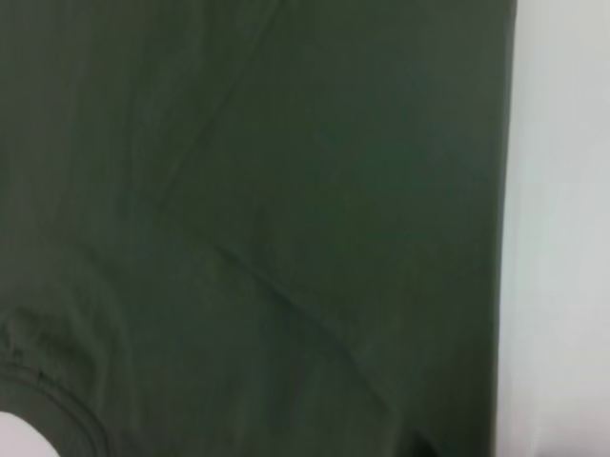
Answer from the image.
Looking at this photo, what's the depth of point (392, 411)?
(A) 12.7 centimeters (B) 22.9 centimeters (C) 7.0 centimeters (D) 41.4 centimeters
B
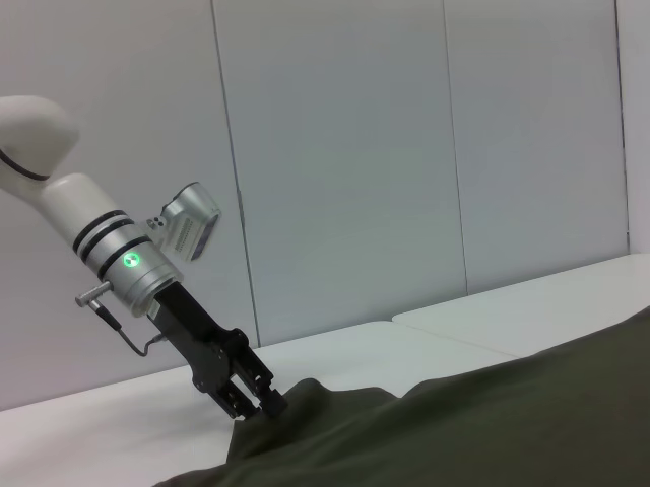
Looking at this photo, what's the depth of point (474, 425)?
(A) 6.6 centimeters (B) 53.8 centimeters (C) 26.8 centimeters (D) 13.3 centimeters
B
